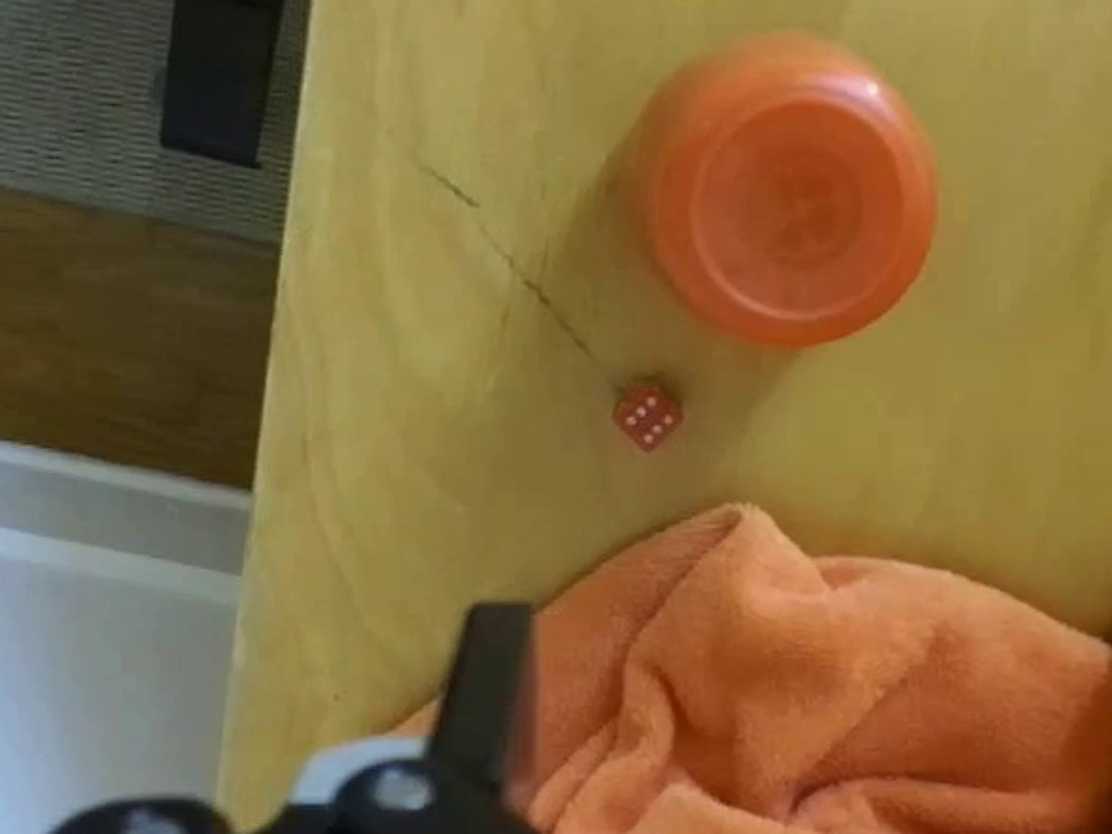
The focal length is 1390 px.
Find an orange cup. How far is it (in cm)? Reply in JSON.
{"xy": [781, 180], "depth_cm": 28.2}
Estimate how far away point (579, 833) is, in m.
0.419
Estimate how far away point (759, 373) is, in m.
0.417
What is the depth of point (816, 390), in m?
0.418
